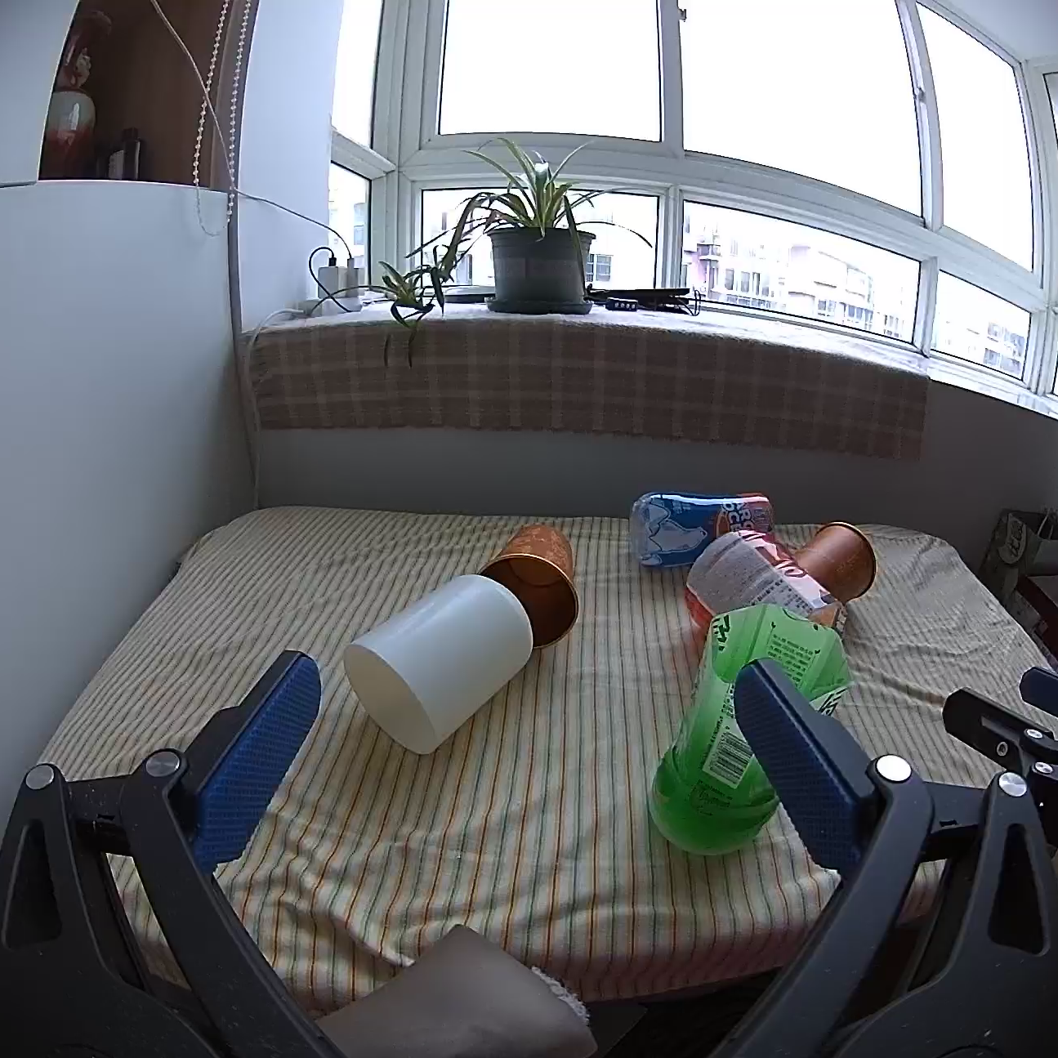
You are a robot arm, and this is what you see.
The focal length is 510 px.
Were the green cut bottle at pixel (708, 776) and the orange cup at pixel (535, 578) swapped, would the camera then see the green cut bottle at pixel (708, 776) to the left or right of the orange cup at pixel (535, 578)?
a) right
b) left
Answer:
b) left
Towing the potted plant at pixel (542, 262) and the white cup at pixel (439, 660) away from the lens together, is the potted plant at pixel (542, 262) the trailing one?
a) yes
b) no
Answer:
b) no
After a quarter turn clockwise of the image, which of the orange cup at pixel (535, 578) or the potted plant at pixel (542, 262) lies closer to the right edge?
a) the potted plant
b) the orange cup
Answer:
a) the potted plant
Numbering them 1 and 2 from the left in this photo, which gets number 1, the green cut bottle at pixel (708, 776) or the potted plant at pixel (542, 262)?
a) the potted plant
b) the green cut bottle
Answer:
a) the potted plant
